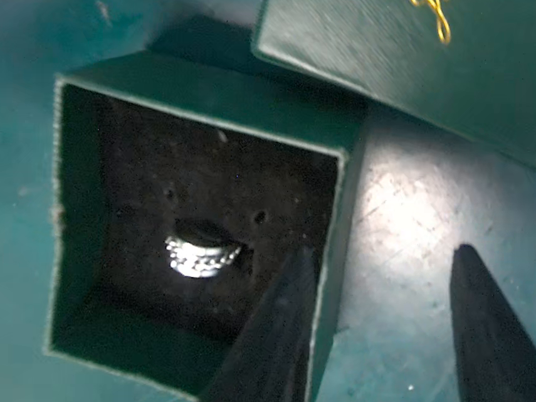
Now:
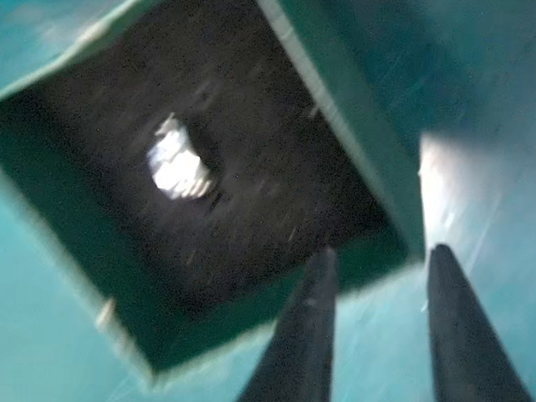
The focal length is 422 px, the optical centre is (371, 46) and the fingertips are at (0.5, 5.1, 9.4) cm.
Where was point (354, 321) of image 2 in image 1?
[341, 389]
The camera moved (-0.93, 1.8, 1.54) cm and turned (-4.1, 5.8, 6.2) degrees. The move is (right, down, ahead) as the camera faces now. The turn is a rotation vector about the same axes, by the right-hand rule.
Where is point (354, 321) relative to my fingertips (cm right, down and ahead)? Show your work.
Match in image 1: (341, 389)
Lens distortion: small, but non-square pixels can throw off triangulation
Depth ≈ 14.0 cm
Right of the camera ≈ -0.6 cm
Down from the camera ≈ 8.5 cm
From the fingertips = (right, down, depth) - fingertips = (-0.6, 8.5, 14.0) - (0.5, 5.1, 9.4) = (-1.1, 3.4, 4.6) cm
Between the fingers? no
